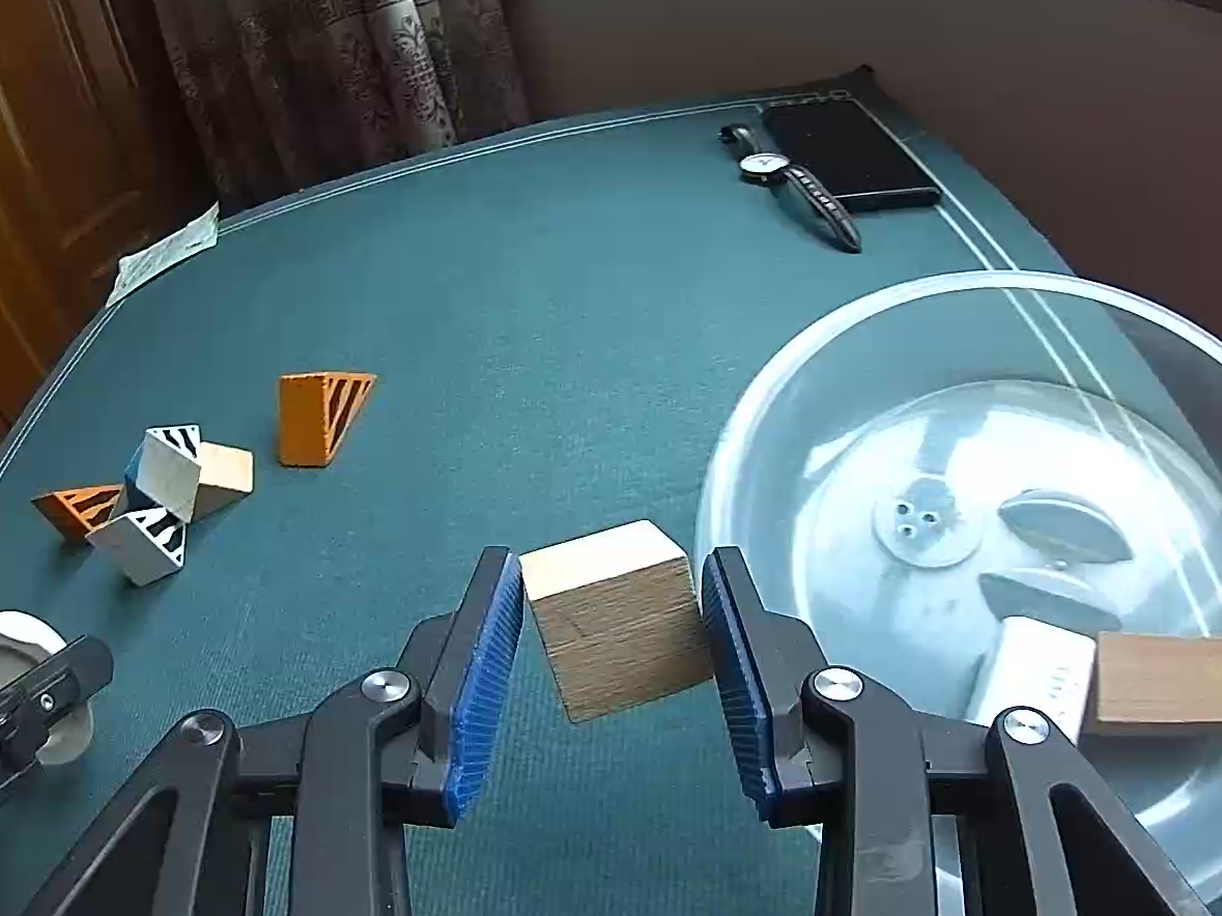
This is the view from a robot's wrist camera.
**Compare the wooden block at column 611, row 598 with the wooden cube at column 225, row 466: which one is closer to the camera? Answer in JSON.**
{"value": "wooden block"}

**What's the depth of the white block at column 144, row 541 in this frame? Give it in cm. No need to be exact. Answer in JSON.**
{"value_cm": 21}

**Hey, how wide's the wooden block at column 611, row 598? Give it in cm. No need to be exact. Answer in JSON.**
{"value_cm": 3}

